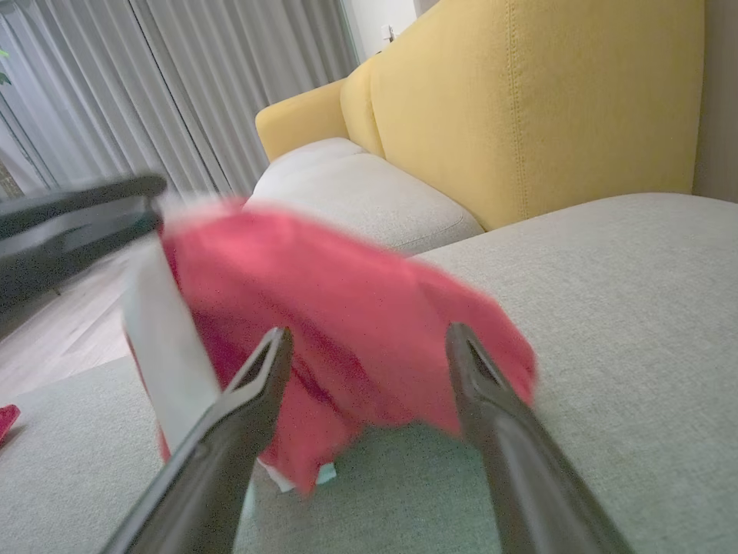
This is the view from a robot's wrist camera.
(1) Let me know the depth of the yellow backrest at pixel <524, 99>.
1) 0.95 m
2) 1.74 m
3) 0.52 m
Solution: 3
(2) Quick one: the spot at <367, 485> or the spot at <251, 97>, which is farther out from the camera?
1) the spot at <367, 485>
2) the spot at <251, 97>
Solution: 2
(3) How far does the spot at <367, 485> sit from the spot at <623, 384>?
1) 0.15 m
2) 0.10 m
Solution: 1
